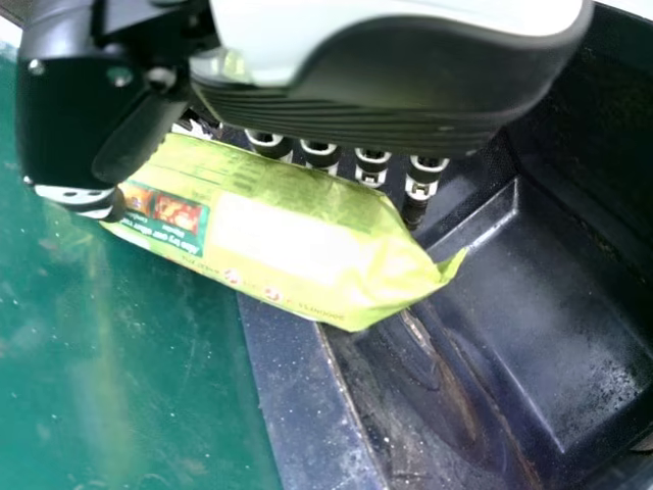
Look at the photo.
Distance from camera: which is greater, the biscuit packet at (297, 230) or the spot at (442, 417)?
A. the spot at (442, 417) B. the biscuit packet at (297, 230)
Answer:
A
